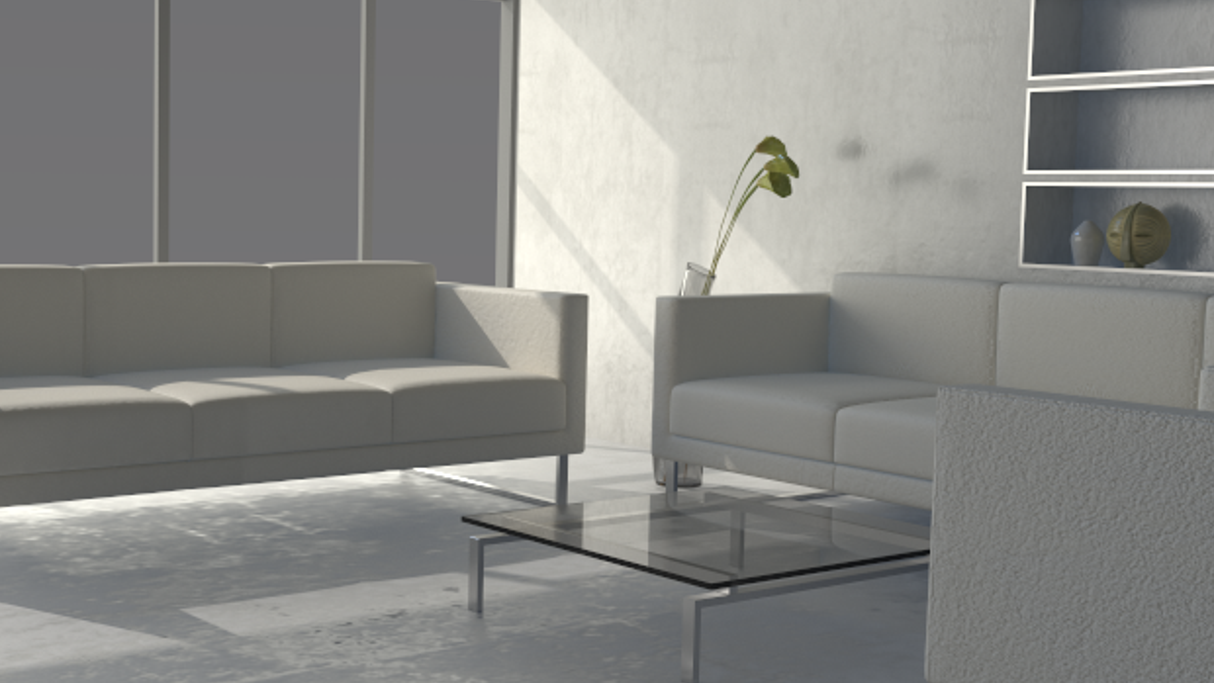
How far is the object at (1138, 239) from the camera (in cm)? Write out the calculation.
Endpoints: (1139, 202), (1139, 268)
Actual size ≈ 17.2 cm
Size in the image = 268 − 202 = 66 px
Focal length ≈ 1740 px
Distance from the camera = focal length × actual size / size in the image = 1740 × 17.2 / 66 = 453.5 cm
